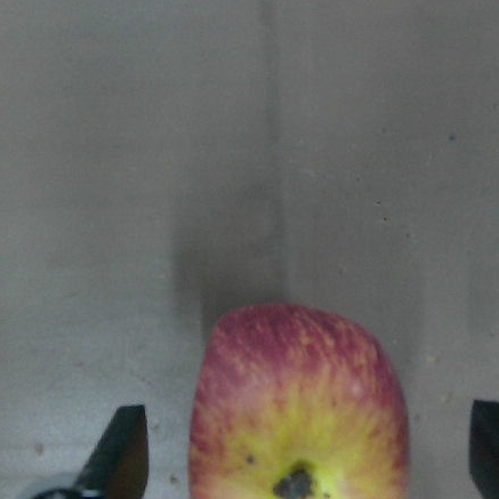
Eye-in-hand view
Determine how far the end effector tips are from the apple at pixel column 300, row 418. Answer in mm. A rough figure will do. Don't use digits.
Forty-one millimetres.
